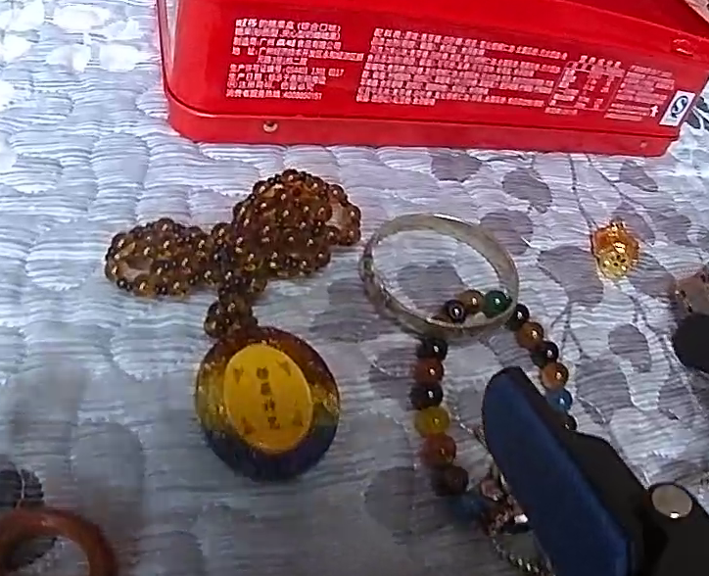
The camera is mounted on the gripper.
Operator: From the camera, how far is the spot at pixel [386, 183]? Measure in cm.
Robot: approximately 20.5 centimetres
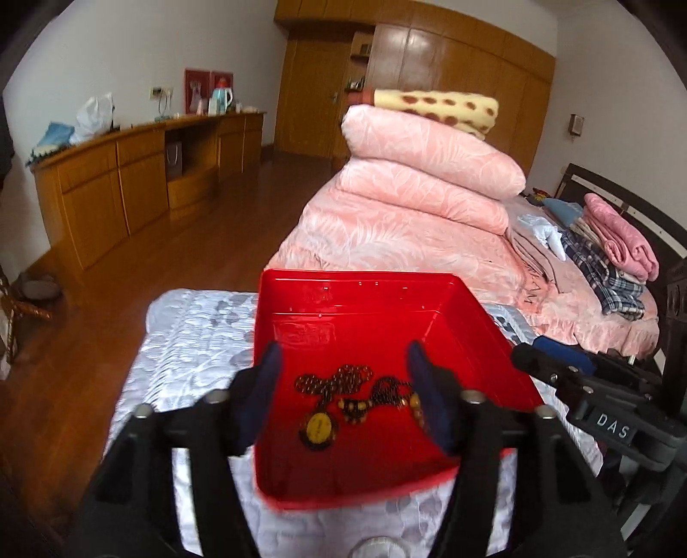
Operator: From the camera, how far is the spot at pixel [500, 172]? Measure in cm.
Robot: approximately 70.7 centimetres
